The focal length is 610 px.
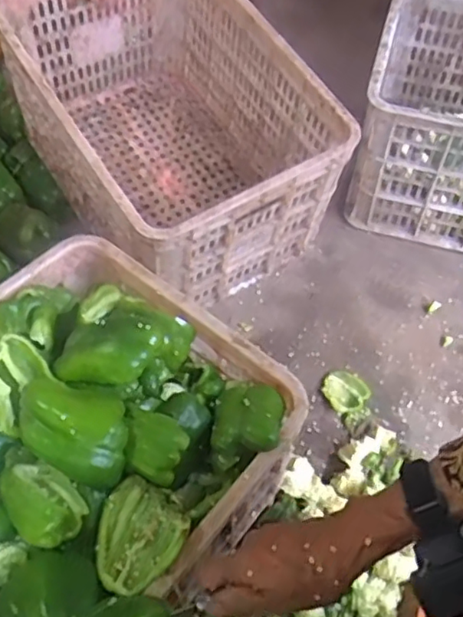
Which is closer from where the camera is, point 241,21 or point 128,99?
point 241,21

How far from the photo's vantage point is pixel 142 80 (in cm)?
136.9

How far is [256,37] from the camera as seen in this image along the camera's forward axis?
104.5 centimetres

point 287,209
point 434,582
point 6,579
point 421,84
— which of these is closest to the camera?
point 434,582

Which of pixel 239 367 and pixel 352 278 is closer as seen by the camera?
pixel 239 367

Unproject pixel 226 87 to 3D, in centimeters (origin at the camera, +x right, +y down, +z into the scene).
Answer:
(-1.0, -45.2, 123.9)

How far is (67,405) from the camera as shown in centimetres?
57.2

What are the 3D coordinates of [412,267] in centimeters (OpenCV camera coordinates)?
(33.9, -7.6, 114.1)

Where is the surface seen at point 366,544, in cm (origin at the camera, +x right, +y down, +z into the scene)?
(9.6, 16.8, 44.3)

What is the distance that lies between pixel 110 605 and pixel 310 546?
164 mm

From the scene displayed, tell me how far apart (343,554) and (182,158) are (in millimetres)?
968

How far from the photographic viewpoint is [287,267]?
113.9 centimetres

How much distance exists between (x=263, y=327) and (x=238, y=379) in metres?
0.36

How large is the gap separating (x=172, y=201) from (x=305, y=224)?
0.28m

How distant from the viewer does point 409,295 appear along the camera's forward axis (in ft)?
3.63

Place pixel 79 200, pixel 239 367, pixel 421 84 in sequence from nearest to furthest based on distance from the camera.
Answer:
pixel 239 367
pixel 79 200
pixel 421 84

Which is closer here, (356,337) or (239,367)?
(239,367)

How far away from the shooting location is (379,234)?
3.907 feet

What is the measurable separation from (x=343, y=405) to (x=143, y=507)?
0.47 m

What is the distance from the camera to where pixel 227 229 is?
87.2 cm

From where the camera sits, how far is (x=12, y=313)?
0.69m

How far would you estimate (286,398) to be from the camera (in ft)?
2.13

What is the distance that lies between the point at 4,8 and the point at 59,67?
0.18m
